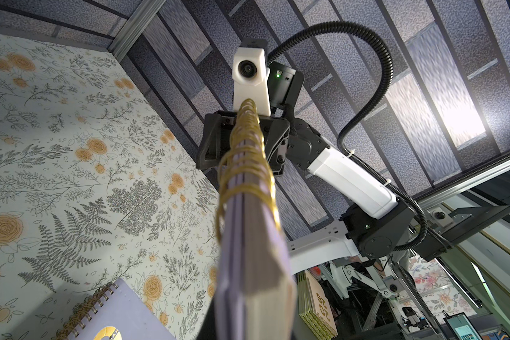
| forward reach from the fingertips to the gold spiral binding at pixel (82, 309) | 9.8cm. |
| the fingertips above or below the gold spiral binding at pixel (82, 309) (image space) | Above. |
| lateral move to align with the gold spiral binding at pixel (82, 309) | Left 21.5cm. |
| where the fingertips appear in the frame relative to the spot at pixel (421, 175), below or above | Below. |
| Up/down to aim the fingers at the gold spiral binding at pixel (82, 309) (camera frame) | Down. |
